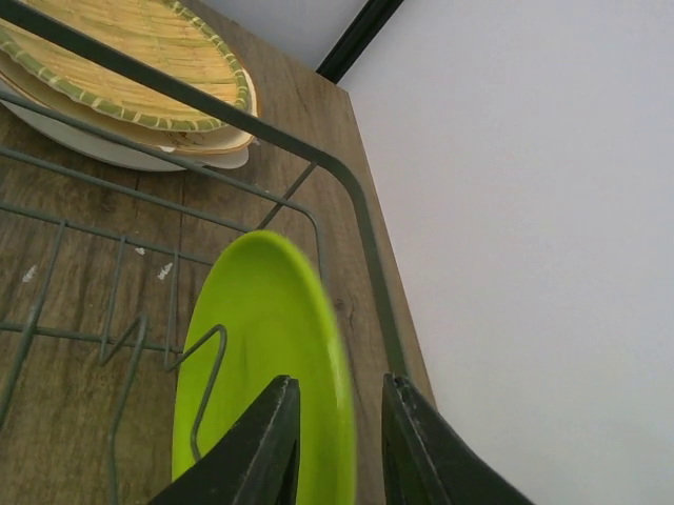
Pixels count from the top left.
(1) If the photo were rotated 180 degrees, which side would the dish rack near x=158, y=79 end up on, left or right?
Solution: Right.
(2) If an object sitting exactly at the photo's centre swapped places with the dish rack near x=158, y=79, which way would the dish rack near x=158, y=79 move, right or left?
Solution: Right.
